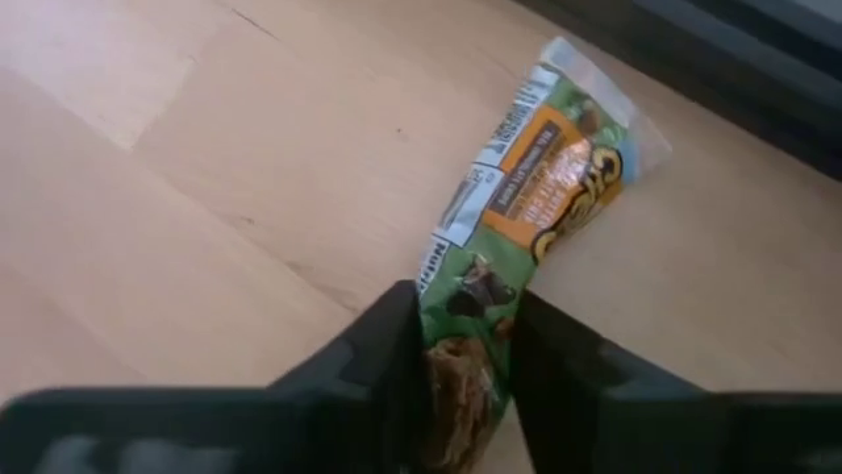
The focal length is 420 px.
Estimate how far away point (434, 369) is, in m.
0.091
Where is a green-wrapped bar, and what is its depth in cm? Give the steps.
Location: (533, 198)
Endpoints: (422, 398), (614, 85)
Size in the image = √((614 - 422)² + (398 - 85)²) = 367 px
Physical size ≈ 8.8 cm
Depth = focal length · physical size / size in the image = 420 · 8.8 / 367 = 10.1 cm
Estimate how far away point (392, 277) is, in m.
0.115
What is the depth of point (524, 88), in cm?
10.2
